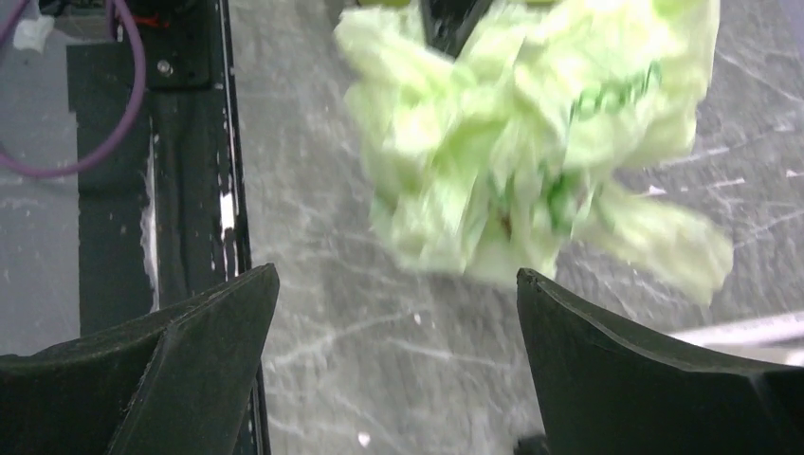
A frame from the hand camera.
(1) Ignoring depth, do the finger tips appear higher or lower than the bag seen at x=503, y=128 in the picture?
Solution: lower
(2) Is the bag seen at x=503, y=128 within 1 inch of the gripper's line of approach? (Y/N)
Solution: N
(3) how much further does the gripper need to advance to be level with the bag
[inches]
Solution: 1.2 inches
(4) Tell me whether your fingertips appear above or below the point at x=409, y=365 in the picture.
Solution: above
